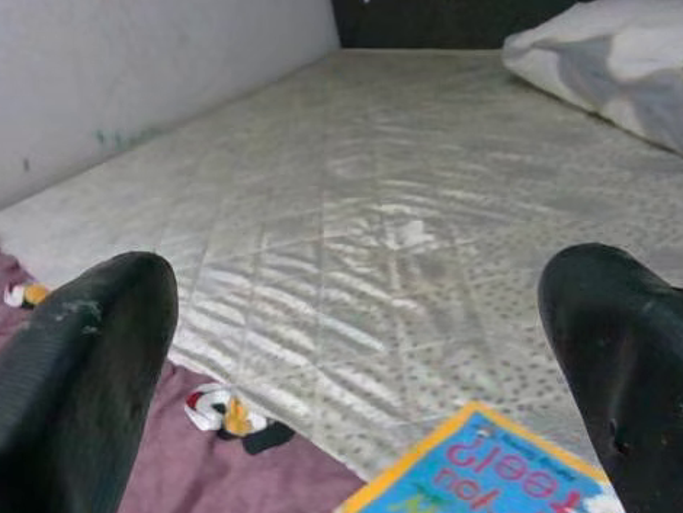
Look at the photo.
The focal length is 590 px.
Q: Can you tell how far pixel x=629, y=451 is from the camera? A rough figure will do.
A: 8 cm
Q: pixel x=611, y=273 vs pixel x=388, y=458, which is further away
A: Pixel x=388, y=458
Q: i need the depth for pixel x=487, y=221
A rough figure will do.
A: 79 cm
Q: If I'm looking through this camera, how far away is pixel x=35, y=329? A rough figure will do.
A: 7 cm
Q: What is the depth value of pixel x=464, y=143? A rough figure will do.
A: 102 cm
Q: how far away is pixel x=602, y=227 from the camera in this shot
A rough figure will do.
A: 74 cm
